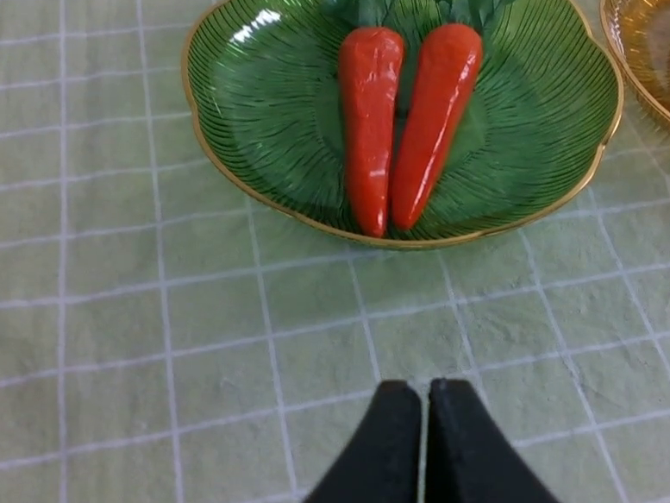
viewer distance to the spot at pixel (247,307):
39.4 cm
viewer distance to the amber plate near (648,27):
50.5 cm
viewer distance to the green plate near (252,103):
46.5 cm
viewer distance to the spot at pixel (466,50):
44.5 cm
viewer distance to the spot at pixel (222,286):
40.1 cm
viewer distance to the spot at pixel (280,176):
43.4 cm
